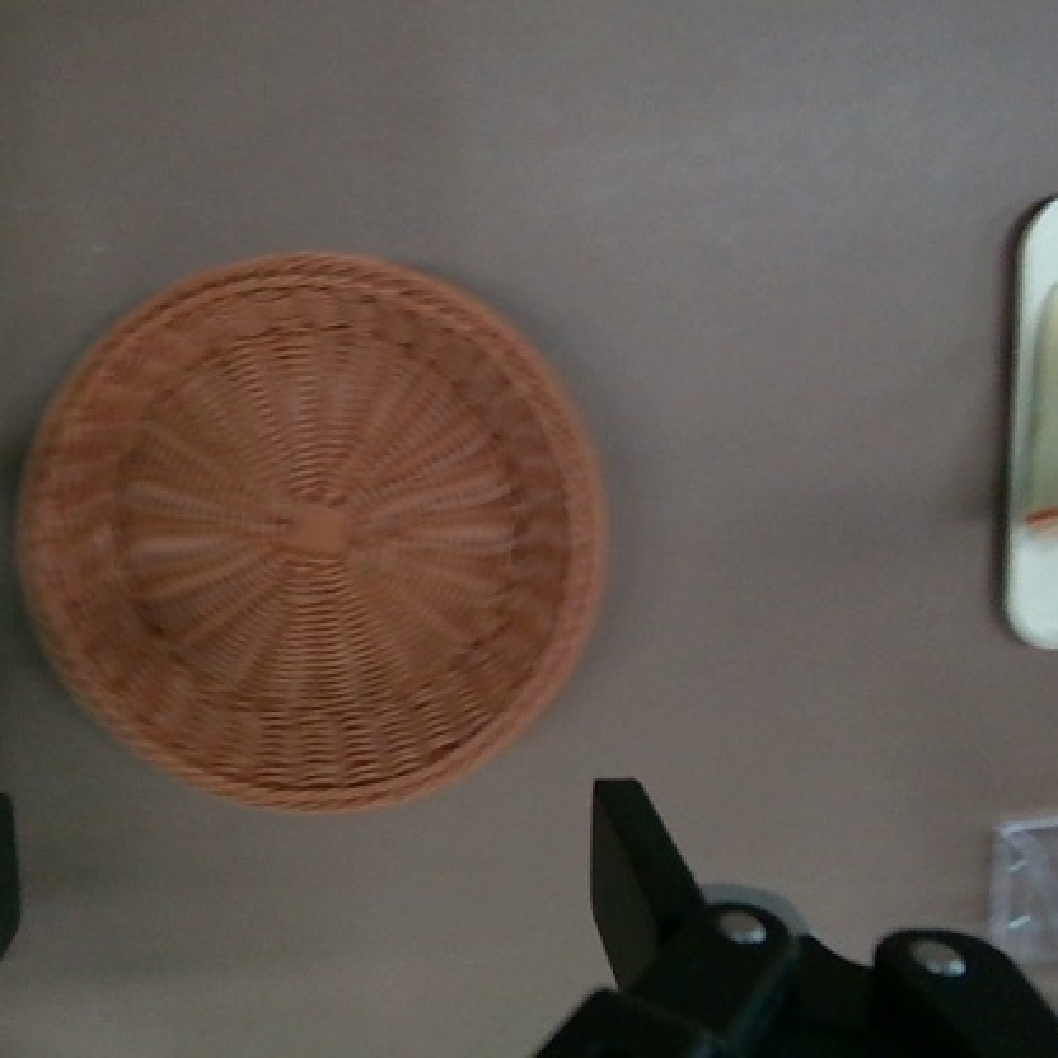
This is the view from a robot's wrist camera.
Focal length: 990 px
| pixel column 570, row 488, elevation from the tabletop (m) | 0.056 |
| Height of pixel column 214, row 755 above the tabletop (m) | 0.043 |
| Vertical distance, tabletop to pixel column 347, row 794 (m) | 0.050 |
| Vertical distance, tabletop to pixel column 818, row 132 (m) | 0.000 |
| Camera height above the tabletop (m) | 0.536 |
